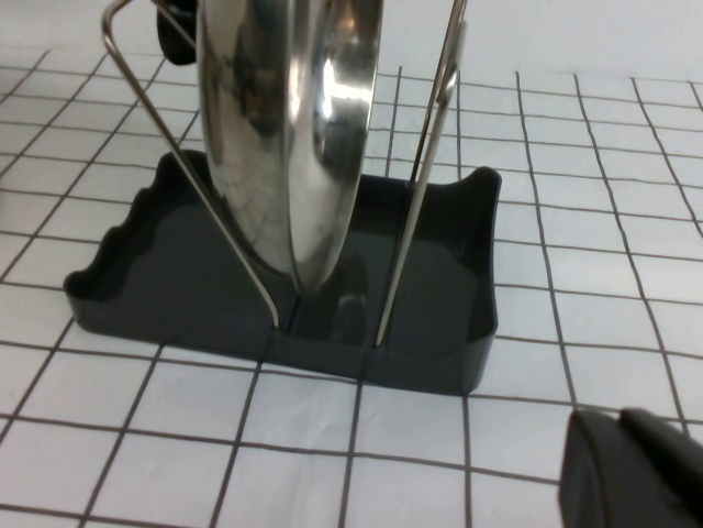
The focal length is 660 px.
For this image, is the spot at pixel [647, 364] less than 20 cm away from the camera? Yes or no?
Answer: no
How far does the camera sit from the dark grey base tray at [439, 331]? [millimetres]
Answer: 359 mm
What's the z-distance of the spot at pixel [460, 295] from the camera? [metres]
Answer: 0.381 m
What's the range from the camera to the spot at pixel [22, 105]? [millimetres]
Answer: 486 mm
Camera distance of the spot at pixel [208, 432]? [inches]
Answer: 12.0 in
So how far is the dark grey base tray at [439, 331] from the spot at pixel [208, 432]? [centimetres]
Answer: 13.4 cm
